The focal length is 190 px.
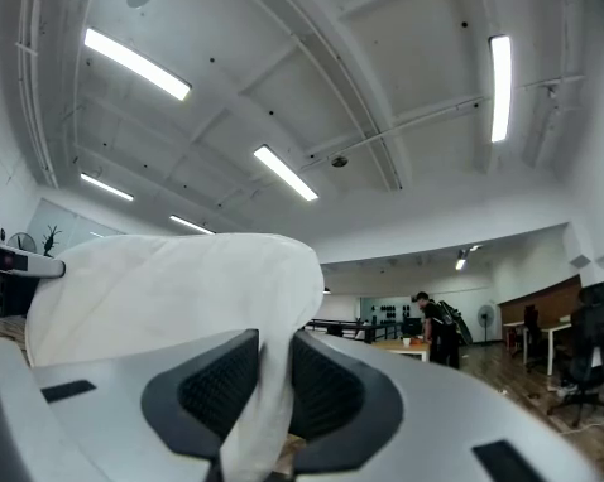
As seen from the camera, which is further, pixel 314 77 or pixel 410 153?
pixel 410 153

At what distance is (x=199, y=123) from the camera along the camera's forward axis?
253.0cm

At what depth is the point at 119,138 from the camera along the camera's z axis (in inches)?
99.13

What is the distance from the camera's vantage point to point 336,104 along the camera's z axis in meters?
2.20

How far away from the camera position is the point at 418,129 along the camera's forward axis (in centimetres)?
229.3

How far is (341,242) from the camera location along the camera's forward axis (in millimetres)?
3697

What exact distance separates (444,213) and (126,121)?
568.3 centimetres

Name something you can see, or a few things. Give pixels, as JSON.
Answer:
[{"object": "cushion", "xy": [163, 288]}]

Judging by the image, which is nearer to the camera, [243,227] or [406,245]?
[406,245]

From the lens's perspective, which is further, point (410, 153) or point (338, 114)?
point (410, 153)

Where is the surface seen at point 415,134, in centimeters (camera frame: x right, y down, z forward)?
(166.1, -150.7, 239.0)

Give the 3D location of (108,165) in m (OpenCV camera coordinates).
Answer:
(-4.474, -1.796, 2.950)

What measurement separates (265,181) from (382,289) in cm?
458.6

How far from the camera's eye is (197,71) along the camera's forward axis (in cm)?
172.0

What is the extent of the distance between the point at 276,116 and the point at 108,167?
421.0cm

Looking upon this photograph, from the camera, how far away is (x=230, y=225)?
5.55m

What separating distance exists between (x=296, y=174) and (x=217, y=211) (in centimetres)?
327.8

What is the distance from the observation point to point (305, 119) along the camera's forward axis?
2.48 metres
